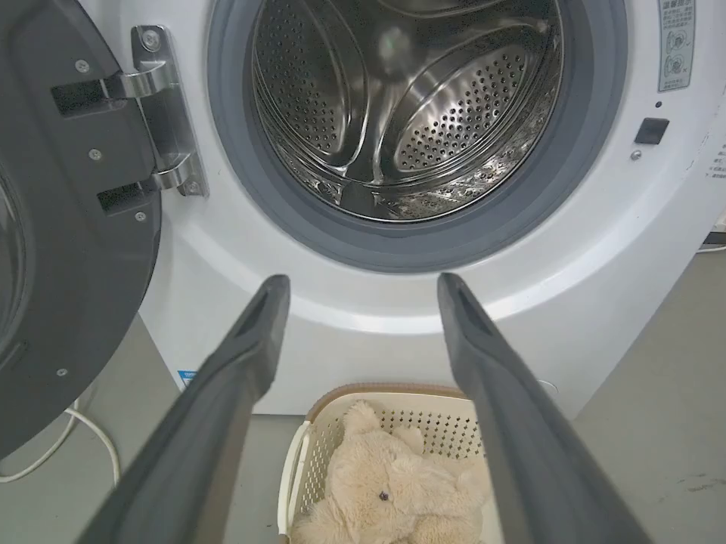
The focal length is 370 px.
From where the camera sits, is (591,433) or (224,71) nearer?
(224,71)

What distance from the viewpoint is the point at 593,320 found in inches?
16.86

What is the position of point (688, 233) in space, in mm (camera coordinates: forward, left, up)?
(344, -319, 38)

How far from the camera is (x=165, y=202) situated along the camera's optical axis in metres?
0.352

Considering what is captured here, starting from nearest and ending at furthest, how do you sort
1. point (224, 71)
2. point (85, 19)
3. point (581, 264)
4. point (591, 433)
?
point (85, 19)
point (224, 71)
point (581, 264)
point (591, 433)

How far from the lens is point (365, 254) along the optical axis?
0.404 metres

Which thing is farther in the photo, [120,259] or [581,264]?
[581,264]

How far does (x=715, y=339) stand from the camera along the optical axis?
744 mm

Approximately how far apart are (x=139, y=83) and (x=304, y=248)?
0.203m

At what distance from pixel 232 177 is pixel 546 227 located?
31.7cm

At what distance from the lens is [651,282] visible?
387mm

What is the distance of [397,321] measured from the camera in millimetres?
454

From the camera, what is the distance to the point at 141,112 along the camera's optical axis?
0.281 m

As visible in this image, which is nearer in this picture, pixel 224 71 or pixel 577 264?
pixel 224 71

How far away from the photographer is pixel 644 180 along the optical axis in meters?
0.333

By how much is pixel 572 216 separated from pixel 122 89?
40.4 cm

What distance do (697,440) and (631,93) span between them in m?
0.625

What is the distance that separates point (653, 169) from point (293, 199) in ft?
1.143

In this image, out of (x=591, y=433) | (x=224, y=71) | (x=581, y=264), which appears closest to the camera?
(x=224, y=71)

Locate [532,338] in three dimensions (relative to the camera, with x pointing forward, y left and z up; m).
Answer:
(0.450, -0.207, -0.083)

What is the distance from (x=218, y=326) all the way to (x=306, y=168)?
0.219 metres

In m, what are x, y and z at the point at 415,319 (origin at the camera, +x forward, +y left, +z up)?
(0.454, -0.062, -0.058)

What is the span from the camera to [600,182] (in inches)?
13.33
